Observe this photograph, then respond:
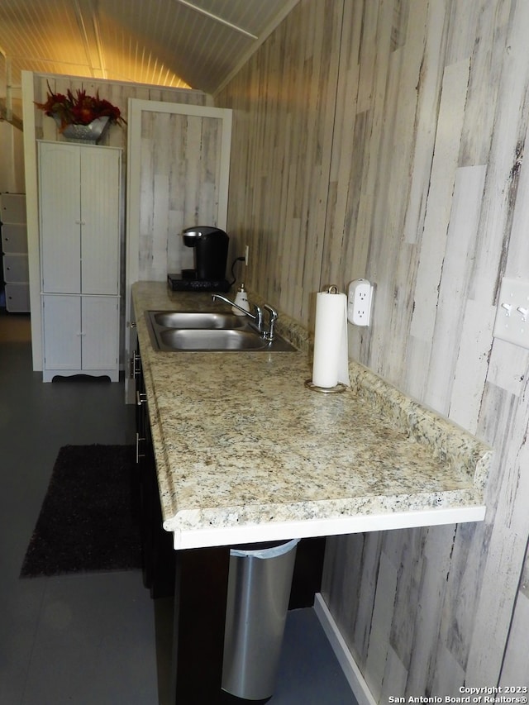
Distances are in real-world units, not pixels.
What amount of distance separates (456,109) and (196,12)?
2.29 metres

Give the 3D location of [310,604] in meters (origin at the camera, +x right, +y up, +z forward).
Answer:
(0.16, -0.87, 1.88)

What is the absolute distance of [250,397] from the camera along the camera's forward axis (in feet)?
4.65

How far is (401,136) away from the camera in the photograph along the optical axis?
4.47 feet

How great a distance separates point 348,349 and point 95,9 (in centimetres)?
354

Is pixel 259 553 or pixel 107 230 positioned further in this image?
pixel 107 230

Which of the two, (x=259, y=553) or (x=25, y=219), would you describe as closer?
(x=259, y=553)

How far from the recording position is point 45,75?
4047 millimetres

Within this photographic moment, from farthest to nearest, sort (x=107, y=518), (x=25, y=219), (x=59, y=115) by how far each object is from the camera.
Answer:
(x=25, y=219)
(x=59, y=115)
(x=107, y=518)

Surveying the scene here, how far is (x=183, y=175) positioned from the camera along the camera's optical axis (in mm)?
3541

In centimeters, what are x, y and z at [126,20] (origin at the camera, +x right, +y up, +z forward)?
(-92, 222, 365)

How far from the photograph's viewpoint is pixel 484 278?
1040 mm

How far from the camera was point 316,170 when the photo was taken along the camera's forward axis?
1.99m

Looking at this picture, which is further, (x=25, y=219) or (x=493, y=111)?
(x=25, y=219)

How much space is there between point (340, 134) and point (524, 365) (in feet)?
3.69

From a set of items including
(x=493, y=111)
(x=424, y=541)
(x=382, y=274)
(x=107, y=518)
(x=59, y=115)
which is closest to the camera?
(x=493, y=111)

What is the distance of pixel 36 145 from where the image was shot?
3814mm

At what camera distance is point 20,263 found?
7.06m

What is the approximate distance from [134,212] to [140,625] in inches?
98.3

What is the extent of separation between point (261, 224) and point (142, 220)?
111cm

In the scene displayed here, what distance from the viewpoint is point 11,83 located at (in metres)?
6.50

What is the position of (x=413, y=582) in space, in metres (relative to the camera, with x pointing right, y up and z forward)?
(0.35, -0.53, 1.27)

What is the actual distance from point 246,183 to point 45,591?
2.26 meters
